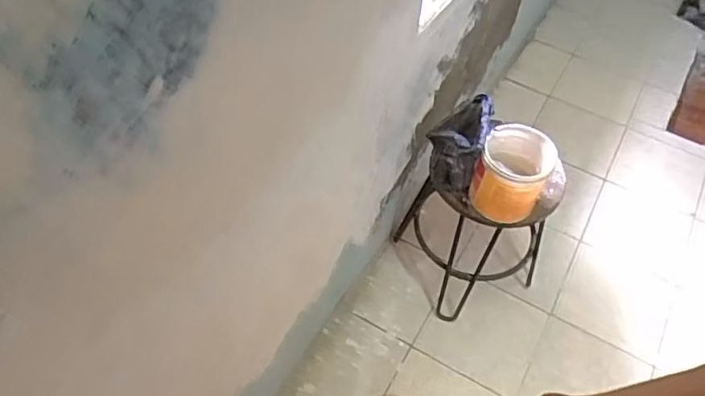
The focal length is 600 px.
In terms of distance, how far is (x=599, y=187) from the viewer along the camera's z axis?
2035 mm

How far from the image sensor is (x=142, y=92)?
579 millimetres

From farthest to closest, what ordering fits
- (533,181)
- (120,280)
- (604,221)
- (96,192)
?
(604,221)
(533,181)
(120,280)
(96,192)

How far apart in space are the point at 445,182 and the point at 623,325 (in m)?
0.766

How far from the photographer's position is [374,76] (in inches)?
43.71

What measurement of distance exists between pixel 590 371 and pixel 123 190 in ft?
4.451

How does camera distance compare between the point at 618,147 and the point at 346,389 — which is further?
the point at 618,147

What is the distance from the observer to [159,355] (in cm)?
89.0

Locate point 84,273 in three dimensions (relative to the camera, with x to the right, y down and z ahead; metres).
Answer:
(-0.289, 0.081, 0.647)

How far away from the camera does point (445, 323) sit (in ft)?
5.494

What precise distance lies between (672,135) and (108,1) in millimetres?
2236

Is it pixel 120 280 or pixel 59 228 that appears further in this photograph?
pixel 120 280

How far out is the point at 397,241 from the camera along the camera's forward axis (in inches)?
72.83

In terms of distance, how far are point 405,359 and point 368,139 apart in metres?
0.649

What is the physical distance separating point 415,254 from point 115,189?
4.224ft

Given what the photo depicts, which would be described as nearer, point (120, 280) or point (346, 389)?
point (120, 280)

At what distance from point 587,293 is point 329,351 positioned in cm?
78.9

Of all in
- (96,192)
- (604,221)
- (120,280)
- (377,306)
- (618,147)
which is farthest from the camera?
(618,147)

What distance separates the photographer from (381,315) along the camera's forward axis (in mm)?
1679

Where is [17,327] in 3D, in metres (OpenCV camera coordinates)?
(-0.320, 0.123, 0.572)

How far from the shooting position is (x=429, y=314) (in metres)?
1.694

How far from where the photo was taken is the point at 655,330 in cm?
171.3

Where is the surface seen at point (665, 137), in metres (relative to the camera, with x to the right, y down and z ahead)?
(1.165, -0.226, 2.232)
